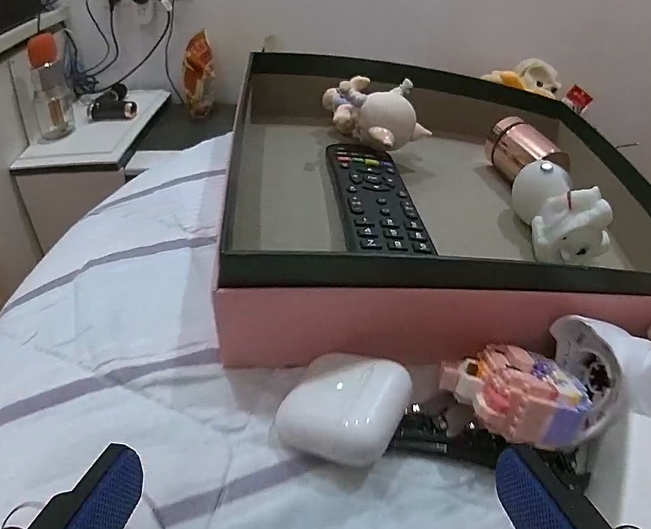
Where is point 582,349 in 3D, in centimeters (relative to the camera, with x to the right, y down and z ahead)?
(11.1, 3.3, 15.8)

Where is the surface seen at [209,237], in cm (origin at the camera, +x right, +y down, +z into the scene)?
(-6.1, -1.5, 22.0)

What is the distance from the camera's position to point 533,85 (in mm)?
835

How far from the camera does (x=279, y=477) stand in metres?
0.134

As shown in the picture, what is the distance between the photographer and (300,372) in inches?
6.57

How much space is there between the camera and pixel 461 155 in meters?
0.324

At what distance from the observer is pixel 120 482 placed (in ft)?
0.286

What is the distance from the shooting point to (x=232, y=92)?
3.581ft

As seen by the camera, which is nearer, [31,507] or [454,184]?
[31,507]

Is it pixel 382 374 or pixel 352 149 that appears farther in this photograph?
pixel 352 149

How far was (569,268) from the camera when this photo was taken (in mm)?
150

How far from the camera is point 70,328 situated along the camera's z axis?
165 mm

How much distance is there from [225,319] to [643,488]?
0.546ft

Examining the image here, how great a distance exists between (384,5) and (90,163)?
2.569 ft

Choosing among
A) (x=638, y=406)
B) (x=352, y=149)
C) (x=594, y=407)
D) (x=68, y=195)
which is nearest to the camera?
(x=638, y=406)

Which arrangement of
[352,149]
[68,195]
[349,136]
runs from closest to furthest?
[352,149] → [349,136] → [68,195]

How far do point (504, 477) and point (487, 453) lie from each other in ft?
0.163

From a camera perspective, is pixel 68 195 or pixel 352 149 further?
pixel 68 195

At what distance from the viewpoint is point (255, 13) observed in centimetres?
94.7

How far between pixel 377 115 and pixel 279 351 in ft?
0.561

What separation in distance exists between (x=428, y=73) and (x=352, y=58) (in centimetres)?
6.3

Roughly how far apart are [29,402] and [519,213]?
0.938ft

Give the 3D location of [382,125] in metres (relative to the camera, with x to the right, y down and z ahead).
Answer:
(0.036, -0.089, 0.263)
